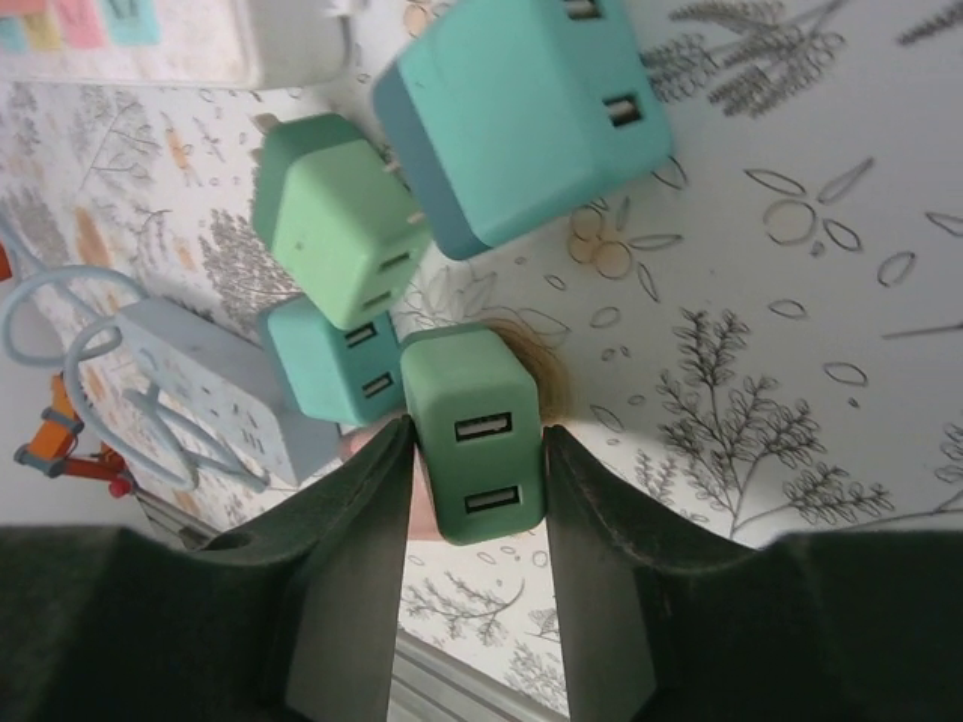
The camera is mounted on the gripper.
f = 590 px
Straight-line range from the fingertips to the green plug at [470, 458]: 1.4 centimetres.
